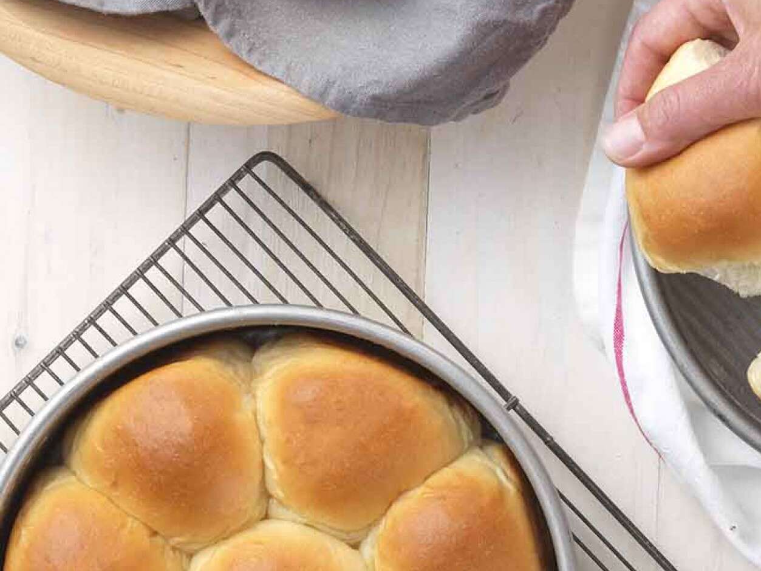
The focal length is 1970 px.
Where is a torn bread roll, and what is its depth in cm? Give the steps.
Location: (722, 188)
Edge pixels: (706, 267), (724, 50)
Span in the image = √((724 − 706)² + (267 − 50)²) = 218 px
True span ≈ 8.2 cm
Depth = focal length × true span / span in the image = 1970 × 8.2 / 218 = 74.1 cm
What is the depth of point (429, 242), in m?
0.93
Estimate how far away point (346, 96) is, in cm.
82.2
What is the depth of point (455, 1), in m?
0.82
